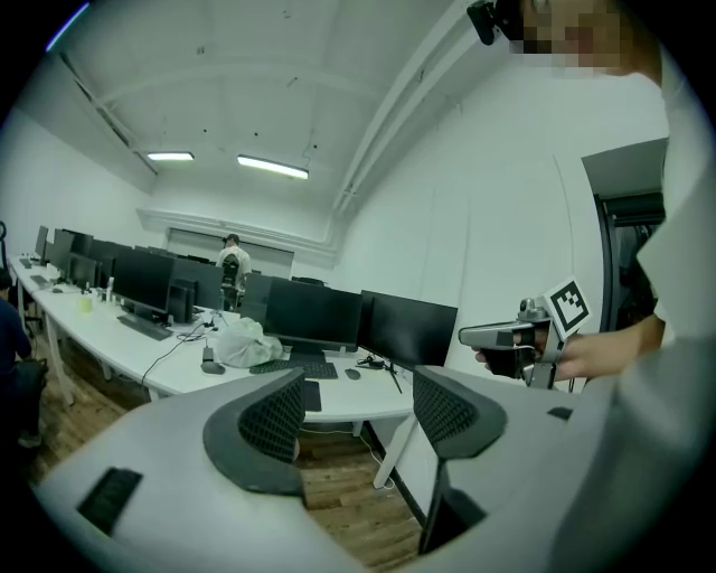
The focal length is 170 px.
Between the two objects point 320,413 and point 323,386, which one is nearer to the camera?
point 320,413

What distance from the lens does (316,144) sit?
224.8cm

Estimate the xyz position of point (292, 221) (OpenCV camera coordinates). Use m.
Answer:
(-1.467, -1.412, 3.385)

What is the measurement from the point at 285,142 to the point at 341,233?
2.116m

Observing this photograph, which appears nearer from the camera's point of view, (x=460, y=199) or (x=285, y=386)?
(x=285, y=386)

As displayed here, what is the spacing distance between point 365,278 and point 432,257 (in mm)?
1073

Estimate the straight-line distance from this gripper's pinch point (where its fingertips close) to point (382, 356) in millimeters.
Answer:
892

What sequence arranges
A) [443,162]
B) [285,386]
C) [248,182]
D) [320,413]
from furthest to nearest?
[248,182] > [443,162] > [320,413] > [285,386]

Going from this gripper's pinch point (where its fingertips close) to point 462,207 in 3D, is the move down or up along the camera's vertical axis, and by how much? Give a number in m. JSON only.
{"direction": "up", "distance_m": 0.489}

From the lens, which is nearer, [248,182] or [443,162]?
[443,162]

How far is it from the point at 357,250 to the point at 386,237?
2.999 ft

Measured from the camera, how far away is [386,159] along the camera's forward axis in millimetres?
2200

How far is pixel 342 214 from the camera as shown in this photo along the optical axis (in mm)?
3559

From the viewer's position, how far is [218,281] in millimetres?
1043

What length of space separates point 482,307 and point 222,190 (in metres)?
4.775

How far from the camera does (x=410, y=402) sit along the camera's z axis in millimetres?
673

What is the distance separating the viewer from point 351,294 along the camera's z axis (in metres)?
1.006

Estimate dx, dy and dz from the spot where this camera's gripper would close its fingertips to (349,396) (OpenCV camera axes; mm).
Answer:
(-54, 429, 544)

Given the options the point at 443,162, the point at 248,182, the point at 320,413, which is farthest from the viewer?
the point at 248,182

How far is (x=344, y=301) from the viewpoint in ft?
3.242

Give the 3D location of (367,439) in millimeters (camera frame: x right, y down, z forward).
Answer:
(63, 1303, 1136)

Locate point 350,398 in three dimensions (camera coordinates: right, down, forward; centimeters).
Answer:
(-4.0, 48.4, 64.1)

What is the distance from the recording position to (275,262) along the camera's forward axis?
369.6 cm

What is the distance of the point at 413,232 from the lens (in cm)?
123.8

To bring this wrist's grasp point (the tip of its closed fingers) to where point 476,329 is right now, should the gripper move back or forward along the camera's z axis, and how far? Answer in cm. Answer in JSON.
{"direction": "forward", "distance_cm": 10.3}

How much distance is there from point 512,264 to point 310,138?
121.55 inches

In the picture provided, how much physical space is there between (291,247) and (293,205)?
3.105ft
